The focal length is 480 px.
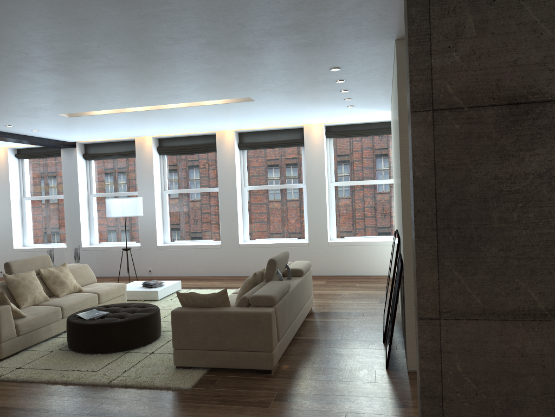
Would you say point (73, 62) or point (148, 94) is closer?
point (73, 62)

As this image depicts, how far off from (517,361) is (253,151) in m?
8.30

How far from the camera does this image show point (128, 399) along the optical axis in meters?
4.02

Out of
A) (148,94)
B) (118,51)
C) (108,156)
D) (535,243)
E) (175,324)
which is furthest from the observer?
(108,156)

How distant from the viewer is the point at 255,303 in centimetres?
464

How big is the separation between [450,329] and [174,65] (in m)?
3.71

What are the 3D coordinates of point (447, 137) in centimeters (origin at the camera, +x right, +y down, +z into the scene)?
(81, -34, 230)

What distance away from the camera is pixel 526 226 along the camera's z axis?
224 cm

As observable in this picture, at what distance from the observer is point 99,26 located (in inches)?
145

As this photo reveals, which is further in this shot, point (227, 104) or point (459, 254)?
point (227, 104)

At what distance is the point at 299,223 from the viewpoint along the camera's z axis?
32.7 feet

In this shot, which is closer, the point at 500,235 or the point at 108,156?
the point at 500,235

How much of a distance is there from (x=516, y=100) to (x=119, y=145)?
975cm

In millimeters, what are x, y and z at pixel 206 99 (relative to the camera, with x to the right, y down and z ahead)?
(-969, -1485, 6537)

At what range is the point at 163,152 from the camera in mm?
10476

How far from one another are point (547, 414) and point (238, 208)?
26.4ft

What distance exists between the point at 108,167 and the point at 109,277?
97.8 inches

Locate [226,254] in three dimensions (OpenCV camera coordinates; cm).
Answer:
(-105, 95, 999)

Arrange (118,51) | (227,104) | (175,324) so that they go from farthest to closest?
(227,104), (175,324), (118,51)

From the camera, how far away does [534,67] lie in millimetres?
2202

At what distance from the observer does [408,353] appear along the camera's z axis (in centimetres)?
438

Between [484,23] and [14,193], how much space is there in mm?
11464

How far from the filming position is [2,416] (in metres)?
3.82
